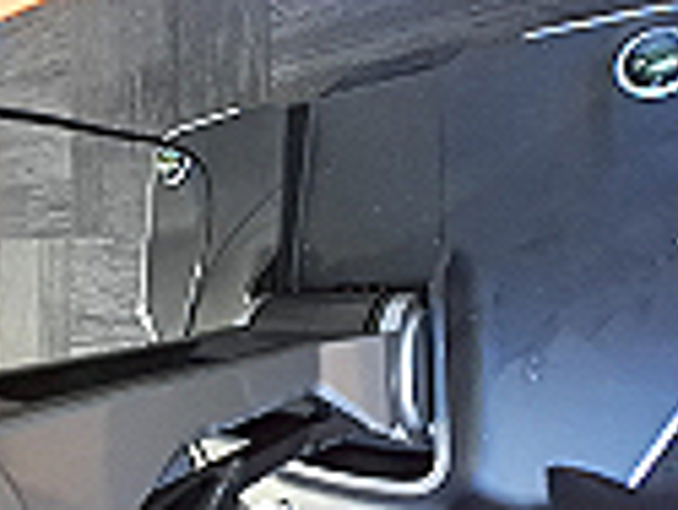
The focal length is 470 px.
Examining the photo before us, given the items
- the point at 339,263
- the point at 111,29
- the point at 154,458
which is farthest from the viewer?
the point at 111,29

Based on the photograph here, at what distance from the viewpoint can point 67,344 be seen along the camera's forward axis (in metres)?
1.17

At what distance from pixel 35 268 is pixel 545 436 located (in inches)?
51.04

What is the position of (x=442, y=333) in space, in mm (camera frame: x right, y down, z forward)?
(90, 69, 419)

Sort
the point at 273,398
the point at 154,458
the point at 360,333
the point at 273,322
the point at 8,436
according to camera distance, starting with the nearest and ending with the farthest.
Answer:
the point at 8,436 → the point at 154,458 → the point at 273,398 → the point at 360,333 → the point at 273,322

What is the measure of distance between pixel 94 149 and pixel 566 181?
1078mm

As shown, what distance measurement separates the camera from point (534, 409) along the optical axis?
1.349 ft

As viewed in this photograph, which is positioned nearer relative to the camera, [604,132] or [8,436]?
[8,436]

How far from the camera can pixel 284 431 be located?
1.026 ft

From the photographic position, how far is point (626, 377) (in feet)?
1.26

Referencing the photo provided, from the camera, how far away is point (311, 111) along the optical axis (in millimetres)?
613

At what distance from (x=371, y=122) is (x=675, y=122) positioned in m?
0.30

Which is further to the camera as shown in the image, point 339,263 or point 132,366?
point 339,263

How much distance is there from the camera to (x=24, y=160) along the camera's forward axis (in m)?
1.26

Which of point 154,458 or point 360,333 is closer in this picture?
point 154,458

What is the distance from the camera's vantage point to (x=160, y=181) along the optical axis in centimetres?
66.2

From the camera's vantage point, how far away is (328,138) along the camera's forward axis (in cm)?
59.6

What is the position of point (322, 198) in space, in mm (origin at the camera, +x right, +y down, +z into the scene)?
(-20, -69, 576)

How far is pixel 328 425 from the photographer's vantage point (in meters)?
0.33

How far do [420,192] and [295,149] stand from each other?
0.558ft

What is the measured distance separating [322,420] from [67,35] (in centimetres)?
128.0

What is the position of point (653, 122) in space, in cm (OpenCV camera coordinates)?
(25.7, -10.9, 39.9)

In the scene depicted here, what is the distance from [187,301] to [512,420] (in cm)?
40.9
